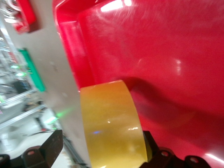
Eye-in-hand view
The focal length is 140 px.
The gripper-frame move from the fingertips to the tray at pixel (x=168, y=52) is 0.059 m to the right, 0.093 m up and 0.034 m back.
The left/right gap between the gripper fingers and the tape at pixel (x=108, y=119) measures 0.007 m to the right.
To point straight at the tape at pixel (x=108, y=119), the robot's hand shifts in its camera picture up.
